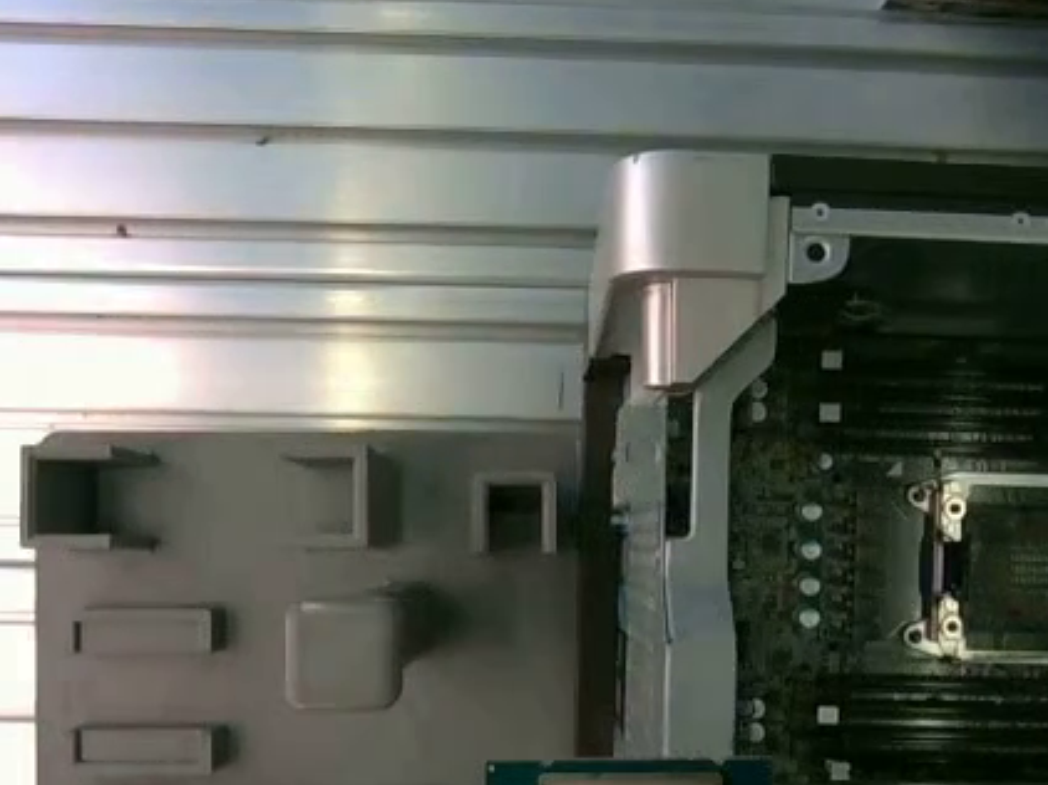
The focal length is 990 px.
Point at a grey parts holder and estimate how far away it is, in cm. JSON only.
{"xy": [301, 632], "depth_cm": 25.9}
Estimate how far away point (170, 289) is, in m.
0.402
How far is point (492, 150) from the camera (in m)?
0.406
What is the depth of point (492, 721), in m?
0.398
